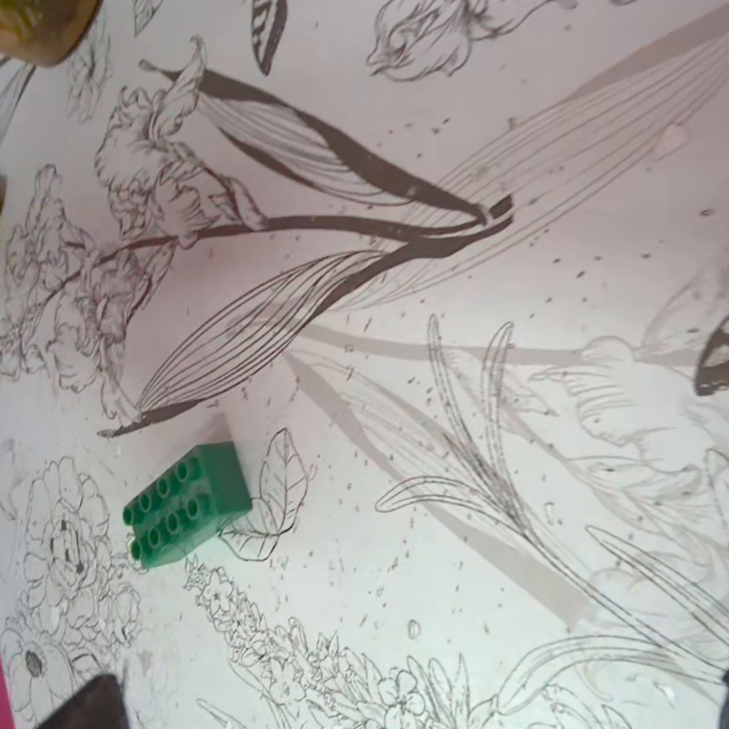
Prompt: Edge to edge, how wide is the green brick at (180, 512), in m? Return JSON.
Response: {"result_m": 0.035}

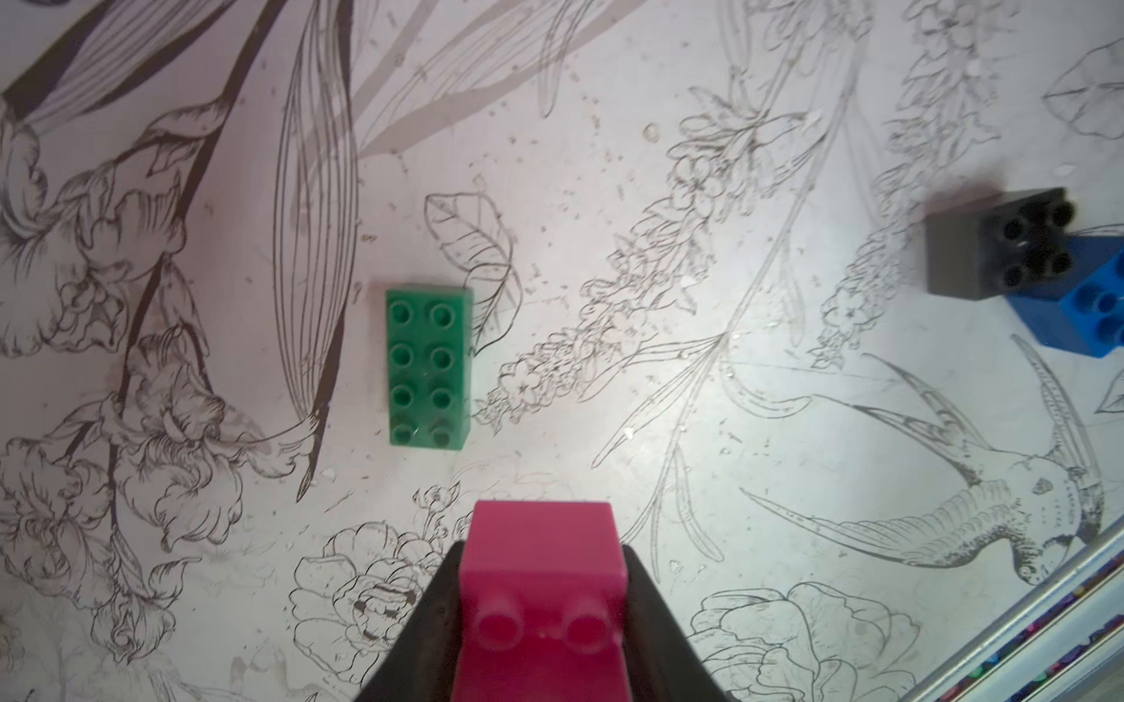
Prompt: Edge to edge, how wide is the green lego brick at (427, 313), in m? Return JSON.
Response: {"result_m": 0.033}

